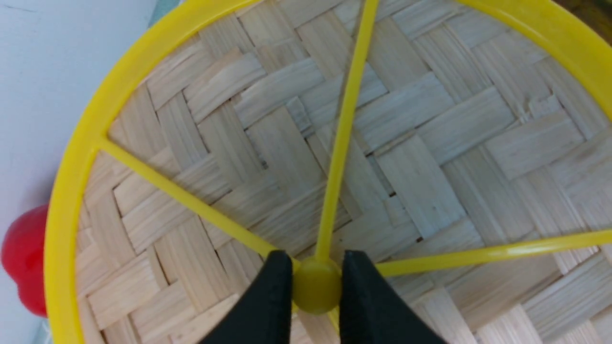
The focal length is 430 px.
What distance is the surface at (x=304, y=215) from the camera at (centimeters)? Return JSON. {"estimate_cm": 12.8}
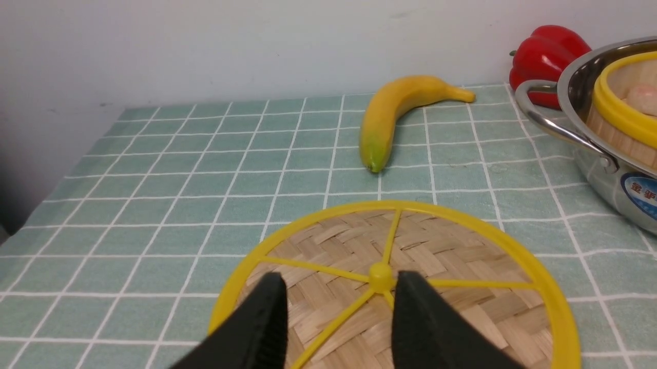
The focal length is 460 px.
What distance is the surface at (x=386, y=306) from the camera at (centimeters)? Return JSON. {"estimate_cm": 28.0}
